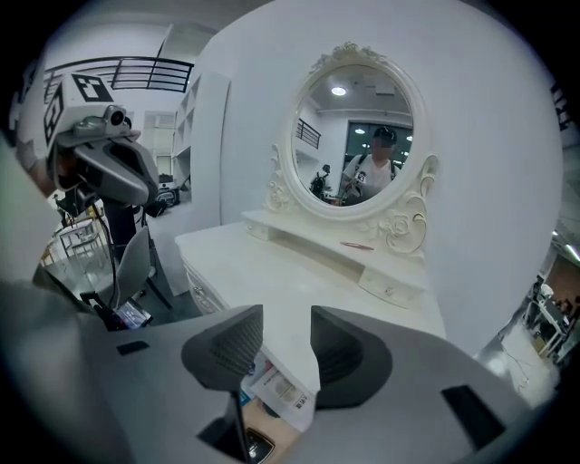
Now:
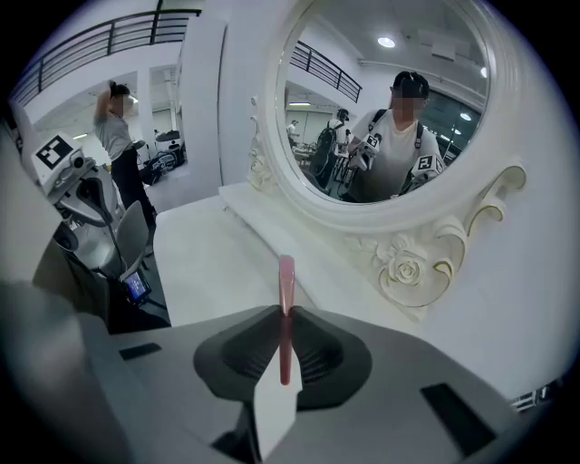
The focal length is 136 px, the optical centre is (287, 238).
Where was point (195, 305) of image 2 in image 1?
[256, 294]
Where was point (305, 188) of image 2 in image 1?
[321, 202]
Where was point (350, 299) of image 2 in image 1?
[375, 257]
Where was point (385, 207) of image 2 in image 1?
[376, 198]
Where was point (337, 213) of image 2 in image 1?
[348, 210]
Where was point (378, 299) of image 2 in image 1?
[391, 255]
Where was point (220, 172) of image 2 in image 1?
[220, 211]
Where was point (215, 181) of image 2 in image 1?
[215, 219]
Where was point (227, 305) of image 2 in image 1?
[286, 289]
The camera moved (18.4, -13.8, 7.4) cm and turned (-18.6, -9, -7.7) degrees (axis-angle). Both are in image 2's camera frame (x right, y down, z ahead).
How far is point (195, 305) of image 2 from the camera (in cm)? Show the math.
Match in image 1: (256, 294)
Lens distortion: too large to triangulate
Estimated depth ≈ 26.7 cm
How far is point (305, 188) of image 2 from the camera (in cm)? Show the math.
Match in image 1: (321, 202)
Lens distortion: small
With the camera's turn undone = (321, 202) rotated by (18.6, 9, 7.7) degrees = (362, 152)
Shift in x = 362 − 305 = 57 px
Pixels from centre = 362 − 287 = 75 px
Depth = (focal length × move right − pixels from centre × move ahead) / shift = (136 × 18.4 − 75 × 7.4) / 57 = (2502.4 − 555) / 57 = 1947.4 / 57 = 34.2 cm
